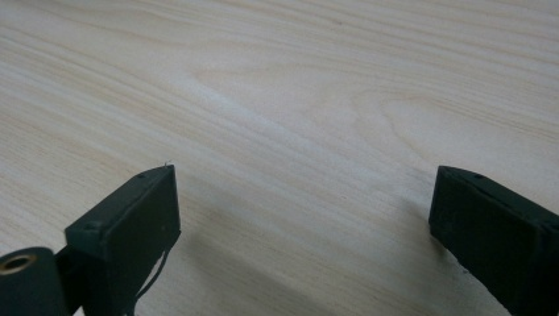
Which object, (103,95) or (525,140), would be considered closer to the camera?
(525,140)

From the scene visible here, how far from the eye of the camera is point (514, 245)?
0.197ft

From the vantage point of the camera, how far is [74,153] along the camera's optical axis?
0.123 m

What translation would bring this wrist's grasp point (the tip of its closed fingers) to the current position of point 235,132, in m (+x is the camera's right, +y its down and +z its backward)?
(-0.027, -0.017, -0.010)

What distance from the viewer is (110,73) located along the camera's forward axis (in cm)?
14.3

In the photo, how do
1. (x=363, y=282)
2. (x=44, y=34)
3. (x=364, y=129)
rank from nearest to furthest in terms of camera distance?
(x=363, y=282) < (x=364, y=129) < (x=44, y=34)

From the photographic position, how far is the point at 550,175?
0.347 ft

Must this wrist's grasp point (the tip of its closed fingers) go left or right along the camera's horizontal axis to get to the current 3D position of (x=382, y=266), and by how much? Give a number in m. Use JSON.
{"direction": "right", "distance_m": 0.026}

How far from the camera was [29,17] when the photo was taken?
16.5 cm

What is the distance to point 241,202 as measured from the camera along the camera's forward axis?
0.357ft

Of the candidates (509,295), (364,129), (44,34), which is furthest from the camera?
(44,34)

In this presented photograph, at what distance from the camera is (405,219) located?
0.102 meters

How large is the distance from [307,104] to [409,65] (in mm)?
52

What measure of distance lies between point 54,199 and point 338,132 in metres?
0.118

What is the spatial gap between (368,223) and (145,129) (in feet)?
0.330

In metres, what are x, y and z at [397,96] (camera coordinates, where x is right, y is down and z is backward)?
(0.052, -0.027, -0.126)

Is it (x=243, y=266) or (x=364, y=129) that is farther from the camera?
(x=364, y=129)

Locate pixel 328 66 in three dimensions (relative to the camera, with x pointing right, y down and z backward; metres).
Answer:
(0.024, -0.043, -0.136)

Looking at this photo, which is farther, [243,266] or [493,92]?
[493,92]

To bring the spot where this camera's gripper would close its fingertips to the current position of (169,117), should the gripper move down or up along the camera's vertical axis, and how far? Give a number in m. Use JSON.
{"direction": "up", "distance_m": 0.024}

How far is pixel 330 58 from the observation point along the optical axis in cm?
13.8

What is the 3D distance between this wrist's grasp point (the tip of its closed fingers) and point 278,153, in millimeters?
13

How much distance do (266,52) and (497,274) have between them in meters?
0.124

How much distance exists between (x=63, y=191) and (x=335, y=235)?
109 mm

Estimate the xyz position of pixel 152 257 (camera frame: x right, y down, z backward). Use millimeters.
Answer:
(-32, 25, -72)

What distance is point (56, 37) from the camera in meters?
0.157

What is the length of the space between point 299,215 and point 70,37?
159mm
